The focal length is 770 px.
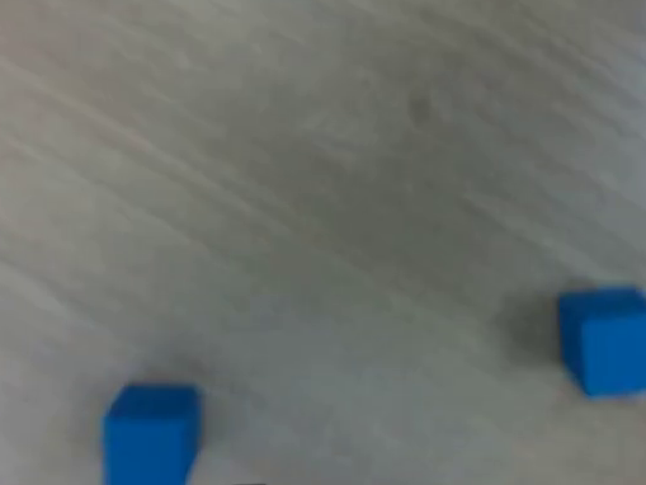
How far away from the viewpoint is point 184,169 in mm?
255

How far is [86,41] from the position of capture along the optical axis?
24.7 cm

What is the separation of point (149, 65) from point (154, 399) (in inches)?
4.31

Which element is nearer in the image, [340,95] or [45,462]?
[340,95]

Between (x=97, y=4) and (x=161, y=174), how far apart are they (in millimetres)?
56

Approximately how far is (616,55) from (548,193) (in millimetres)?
47

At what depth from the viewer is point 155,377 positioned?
0.270m

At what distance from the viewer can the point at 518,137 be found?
0.820 feet

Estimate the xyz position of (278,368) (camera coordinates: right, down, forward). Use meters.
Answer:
(-0.015, 0.044, 0.269)

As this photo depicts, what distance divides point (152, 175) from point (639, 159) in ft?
0.518

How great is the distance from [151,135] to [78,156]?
2.5cm

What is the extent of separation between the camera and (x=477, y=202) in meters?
0.255

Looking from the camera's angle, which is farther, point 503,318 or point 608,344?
point 503,318

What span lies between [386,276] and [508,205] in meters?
0.046

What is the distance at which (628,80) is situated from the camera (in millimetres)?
246

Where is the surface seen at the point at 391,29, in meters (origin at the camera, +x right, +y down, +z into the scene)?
(0.022, -0.067, 0.244)

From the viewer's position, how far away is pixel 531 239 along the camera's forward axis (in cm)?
25.7

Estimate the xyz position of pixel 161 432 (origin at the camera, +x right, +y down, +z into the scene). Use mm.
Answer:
(-51, 60, 248)

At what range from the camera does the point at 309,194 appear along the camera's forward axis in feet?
0.839

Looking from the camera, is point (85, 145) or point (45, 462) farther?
point (45, 462)

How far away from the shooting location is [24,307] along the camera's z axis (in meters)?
0.266
